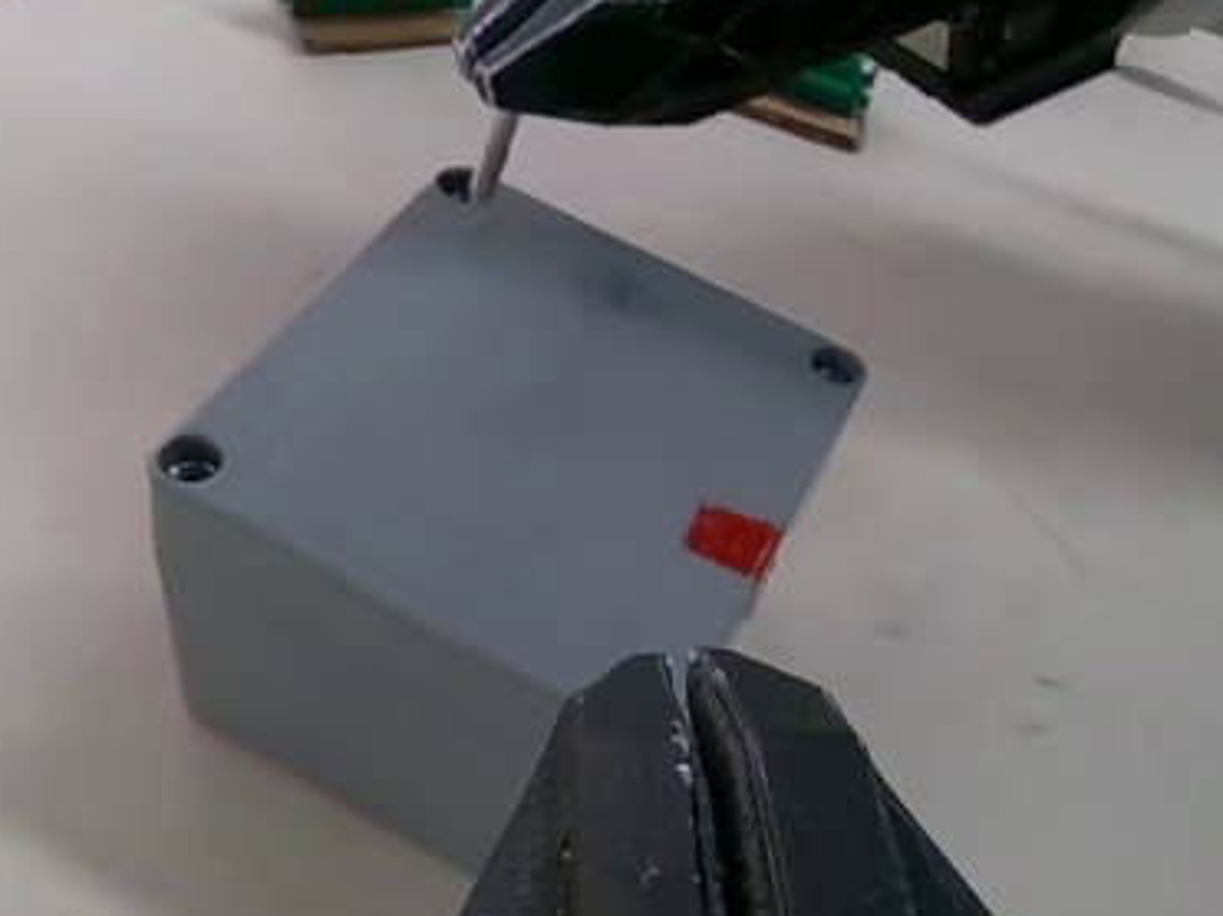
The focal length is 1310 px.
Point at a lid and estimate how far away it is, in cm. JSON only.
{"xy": [522, 377], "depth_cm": 17.1}
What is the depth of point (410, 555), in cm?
15.2
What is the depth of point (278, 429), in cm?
15.9
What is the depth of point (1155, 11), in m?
0.182
